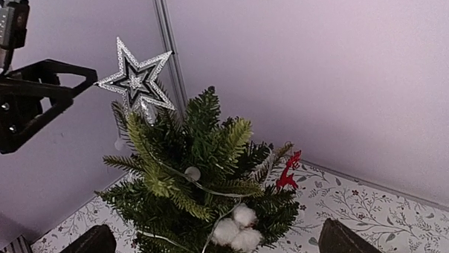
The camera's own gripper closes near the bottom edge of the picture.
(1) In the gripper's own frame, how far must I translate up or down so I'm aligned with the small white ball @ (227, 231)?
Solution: down: 5.3 in
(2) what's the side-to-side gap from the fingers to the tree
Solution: left: 2.2 in
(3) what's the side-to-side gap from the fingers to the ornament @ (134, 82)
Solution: left: 3.1 in
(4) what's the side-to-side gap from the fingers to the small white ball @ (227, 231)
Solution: right: 0.6 in
